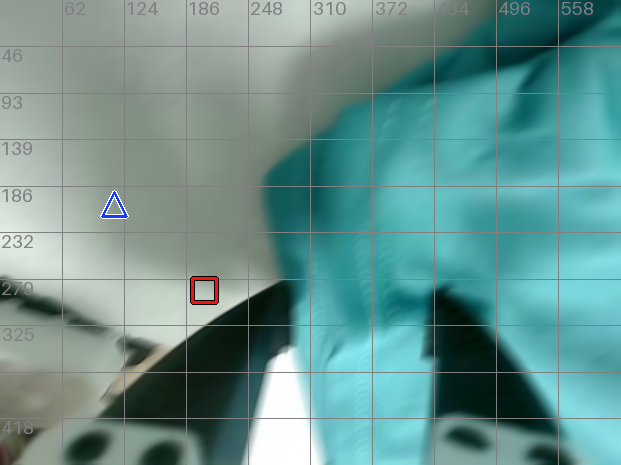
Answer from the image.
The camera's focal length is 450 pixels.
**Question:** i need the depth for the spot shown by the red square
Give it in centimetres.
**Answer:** About 11.6 cm.

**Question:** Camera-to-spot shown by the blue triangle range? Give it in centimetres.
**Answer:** About 10.7 cm.

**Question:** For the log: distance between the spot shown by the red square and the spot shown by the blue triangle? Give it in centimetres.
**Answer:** About 3.0 cm.

